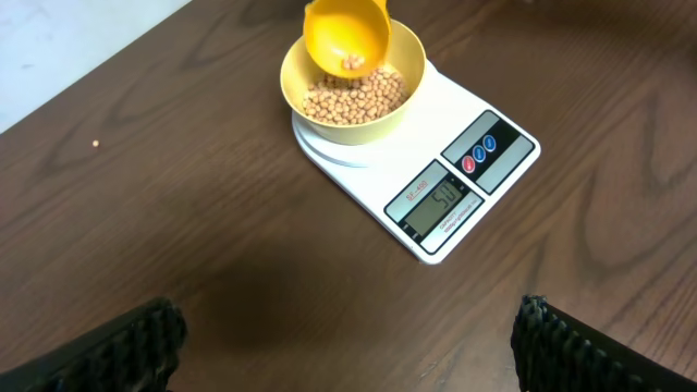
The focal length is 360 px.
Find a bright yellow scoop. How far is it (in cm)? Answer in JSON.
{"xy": [347, 39], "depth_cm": 28.3}
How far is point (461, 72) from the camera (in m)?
0.377
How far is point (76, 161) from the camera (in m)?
0.384
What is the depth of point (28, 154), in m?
0.397
